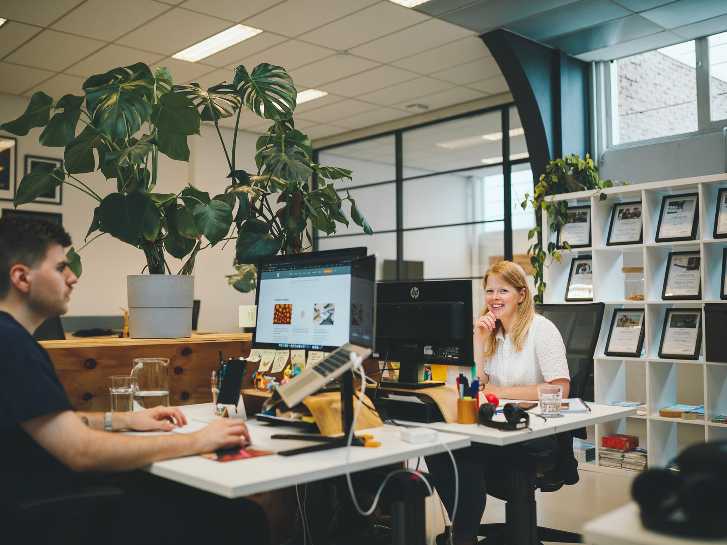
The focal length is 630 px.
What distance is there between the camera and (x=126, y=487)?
1.63 meters

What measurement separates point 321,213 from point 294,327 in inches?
39.0

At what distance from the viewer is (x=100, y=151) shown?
2402 mm

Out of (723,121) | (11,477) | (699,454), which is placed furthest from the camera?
(723,121)

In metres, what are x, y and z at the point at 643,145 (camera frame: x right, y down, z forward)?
(2.27, -1.03, 5.18)

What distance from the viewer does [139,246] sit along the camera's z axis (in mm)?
2438

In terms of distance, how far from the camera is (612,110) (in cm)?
541

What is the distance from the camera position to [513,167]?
621 cm

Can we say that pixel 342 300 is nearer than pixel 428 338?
Yes

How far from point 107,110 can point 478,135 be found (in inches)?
193

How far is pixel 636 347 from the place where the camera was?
4181 mm

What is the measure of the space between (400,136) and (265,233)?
493 cm

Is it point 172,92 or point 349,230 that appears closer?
point 172,92

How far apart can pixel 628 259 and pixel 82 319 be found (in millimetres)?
5002

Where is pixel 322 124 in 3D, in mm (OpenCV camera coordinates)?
(-480, -1719, 7329)

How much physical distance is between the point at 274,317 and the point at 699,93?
438cm

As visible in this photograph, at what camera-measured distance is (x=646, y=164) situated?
5.15m

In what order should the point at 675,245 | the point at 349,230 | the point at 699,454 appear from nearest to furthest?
the point at 699,454 < the point at 675,245 < the point at 349,230

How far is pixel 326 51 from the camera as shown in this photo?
5.21 meters

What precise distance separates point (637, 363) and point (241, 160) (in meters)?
4.90

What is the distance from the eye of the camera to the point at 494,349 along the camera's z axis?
2700mm

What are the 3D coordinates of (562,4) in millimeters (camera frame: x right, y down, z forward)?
(1366, -1841, 4374)

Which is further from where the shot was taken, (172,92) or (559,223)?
(559,223)
